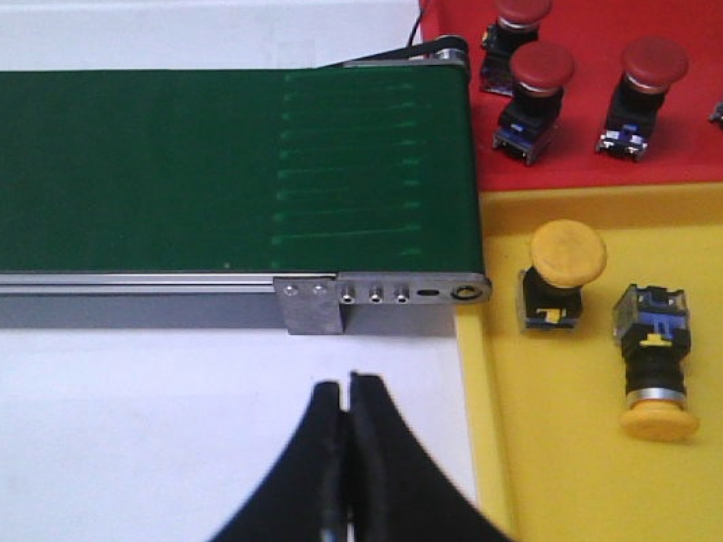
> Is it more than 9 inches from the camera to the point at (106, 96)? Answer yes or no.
yes
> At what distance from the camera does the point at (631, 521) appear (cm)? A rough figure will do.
~35 centimeters
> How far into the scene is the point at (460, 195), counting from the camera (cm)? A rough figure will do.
~37 centimeters
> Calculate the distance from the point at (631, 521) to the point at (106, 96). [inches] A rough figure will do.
~15 inches
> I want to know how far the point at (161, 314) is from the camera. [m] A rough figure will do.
~0.42 meters
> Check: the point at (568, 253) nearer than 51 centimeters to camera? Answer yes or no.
yes
